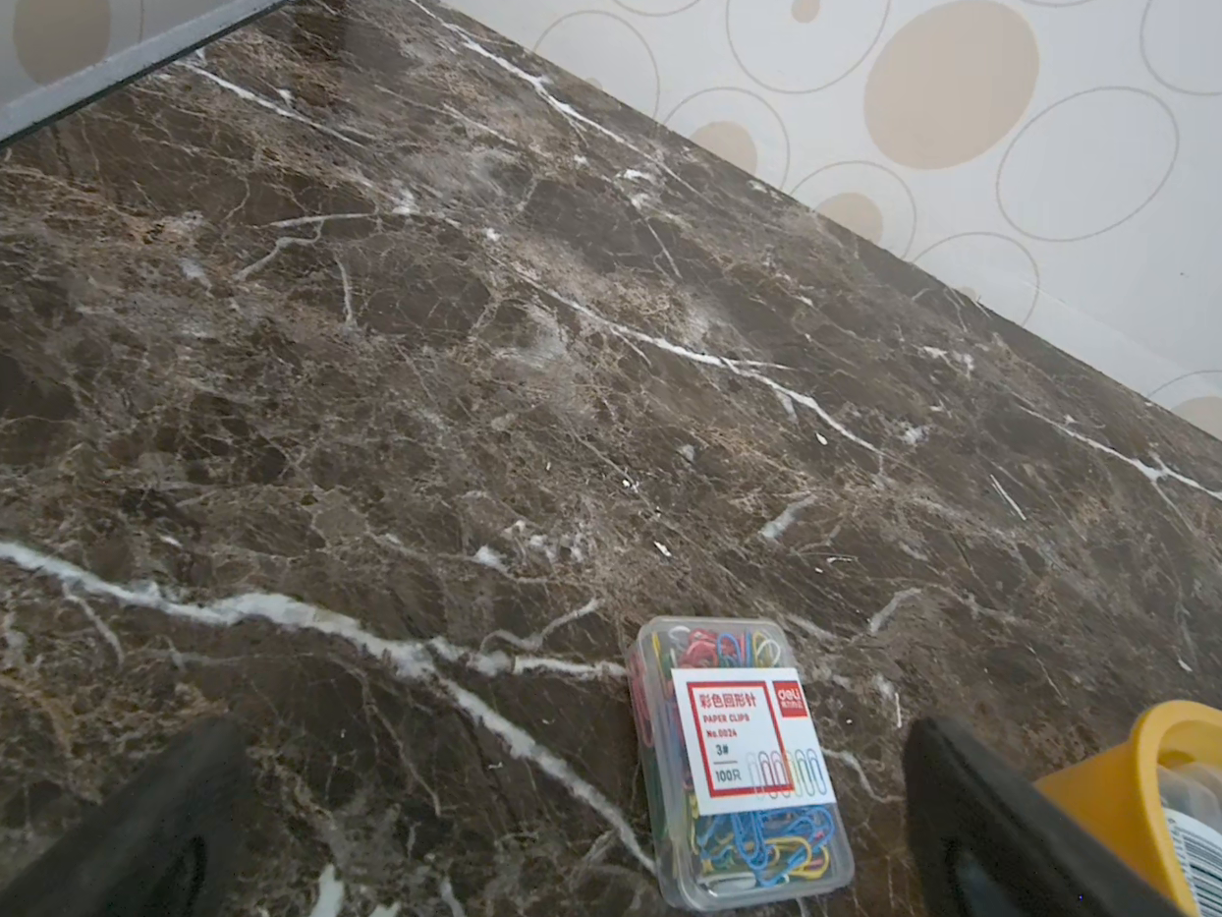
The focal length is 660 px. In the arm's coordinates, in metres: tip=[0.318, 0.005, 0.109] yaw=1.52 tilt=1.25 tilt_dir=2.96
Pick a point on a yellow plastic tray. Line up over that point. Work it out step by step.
Yellow plastic tray: pixel (1104, 789)
Spot straight below the gripper: (419, 879)
Offset right in the image: about 0.186 m
Offset up in the image: about 0.022 m
Image right, in the arm's axes = (cos(yaw), sin(yaw)) = (cos(1.52), sin(1.52)) = (0.051, 0.999)
Image up, in the arm's axes = (-sin(yaw), cos(yaw)) = (-0.999, 0.051)
Move = offset right * image right + offset up * image up = 0.186 * (0.051, 0.999) + 0.022 * (-0.999, 0.051) = (-0.012, 0.187) m
Goal = tip + move = (0.318, 0.005) + (-0.012, 0.187) = (0.306, 0.192) m
Length of the move = sqrt((-0.012)^2 + 0.187^2) = 0.187 m
Lined up to begin with (within 0.02 m)? 0.187 >= 0.02, so no
